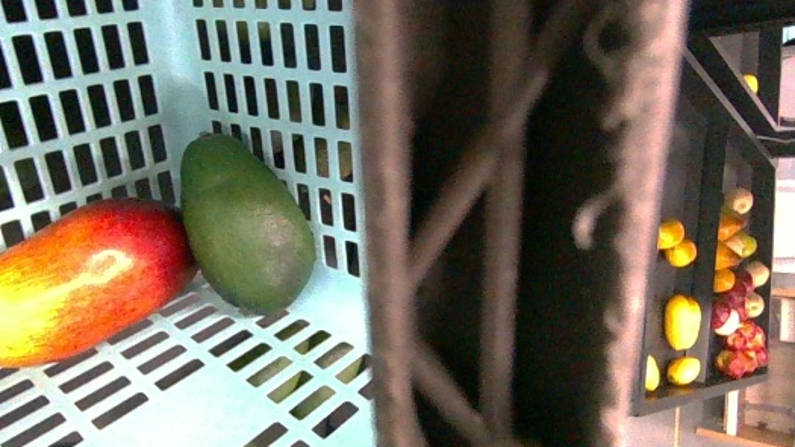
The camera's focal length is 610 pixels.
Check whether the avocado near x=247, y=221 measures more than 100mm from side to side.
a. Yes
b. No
b. No
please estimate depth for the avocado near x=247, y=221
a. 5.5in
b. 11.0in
b. 11.0in
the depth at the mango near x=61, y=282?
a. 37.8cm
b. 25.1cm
b. 25.1cm
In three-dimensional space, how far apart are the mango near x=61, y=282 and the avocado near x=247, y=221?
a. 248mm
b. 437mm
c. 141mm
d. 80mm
d. 80mm
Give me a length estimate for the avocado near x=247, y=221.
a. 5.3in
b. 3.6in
b. 3.6in
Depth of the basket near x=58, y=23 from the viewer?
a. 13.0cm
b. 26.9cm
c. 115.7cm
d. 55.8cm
b. 26.9cm
